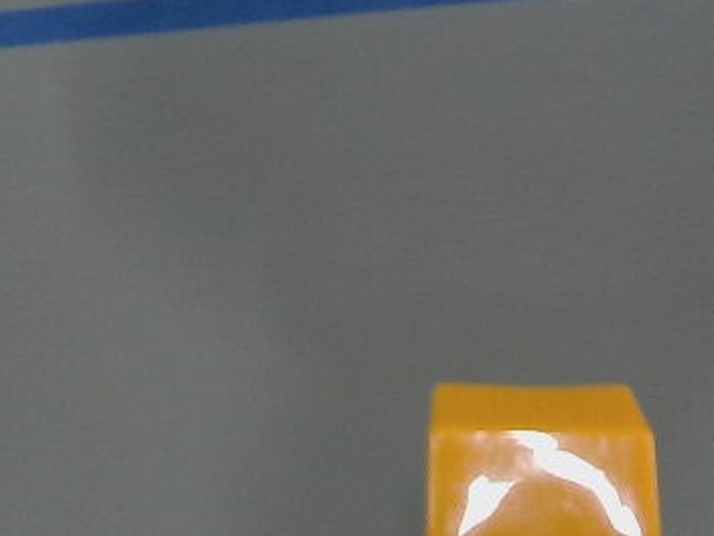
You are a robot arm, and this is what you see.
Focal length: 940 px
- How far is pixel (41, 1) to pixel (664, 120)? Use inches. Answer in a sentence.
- My estimate is 6.6 inches.
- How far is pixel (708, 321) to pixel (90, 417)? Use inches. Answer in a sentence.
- My estimate is 6.6 inches.
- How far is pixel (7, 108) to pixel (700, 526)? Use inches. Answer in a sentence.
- My estimate is 8.5 inches.
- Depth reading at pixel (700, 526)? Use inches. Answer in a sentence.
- It's 9.4 inches away.
